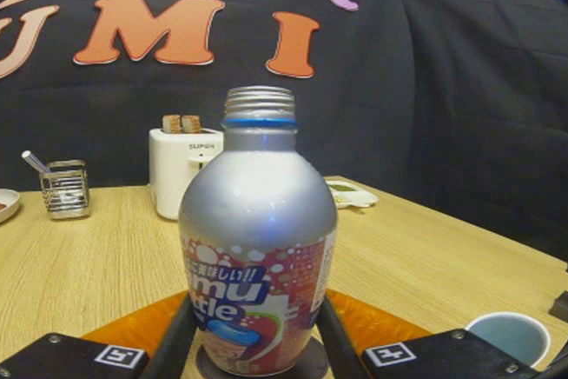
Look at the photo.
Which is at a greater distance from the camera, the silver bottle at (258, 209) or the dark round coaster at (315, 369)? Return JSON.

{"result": "dark round coaster"}

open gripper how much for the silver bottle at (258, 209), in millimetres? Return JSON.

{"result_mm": 61}

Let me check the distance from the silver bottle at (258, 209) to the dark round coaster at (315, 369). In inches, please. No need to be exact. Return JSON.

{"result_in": 6}

